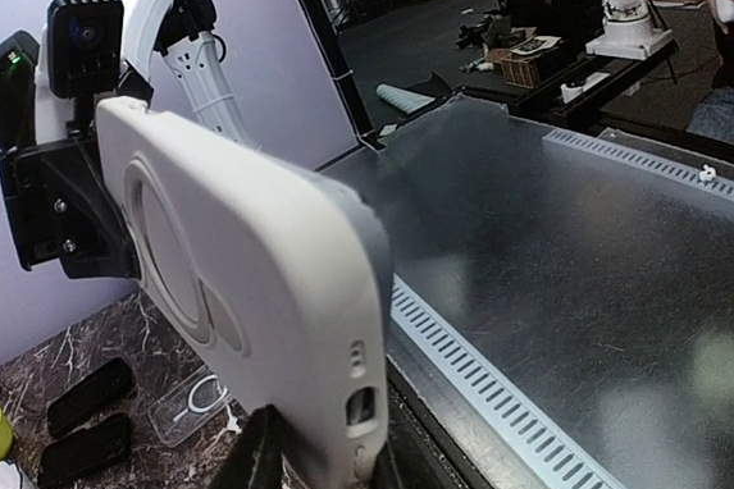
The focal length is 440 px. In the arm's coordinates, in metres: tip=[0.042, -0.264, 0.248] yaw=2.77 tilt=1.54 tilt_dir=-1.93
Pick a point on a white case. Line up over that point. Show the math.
White case: at (267, 264)
Going straight down, the gripper lands at: (325, 424)
Error right in the image ≈ 0.009 m (as if seen from straight overhead; perspective puts the point's pixel left of the landing spot)
Error up in the image ≈ -0.005 m (as if seen from straight overhead; perspective puts the point's pixel above the landing spot)
Image right, in the arm's axes = (cos(yaw), sin(yaw)) = (cos(2.77), sin(2.77)) = (-0.932, 0.363)
Image up, in the arm's axes = (-sin(yaw), cos(yaw)) = (-0.363, -0.932)
Move = error right · image right + error up · image up = 0.009 · (-0.932, 0.363) + (-0.005) · (-0.363, -0.932) = (-0.007, 0.008) m
Goal = tip + move = (0.042, -0.264) + (-0.007, 0.008) = (0.035, -0.256) m
Distance to move = √((-0.007)² + 0.008²) = 0.011 m
Lined up to begin with (within 0.02 m)? 0.011 < 0.02, so yes
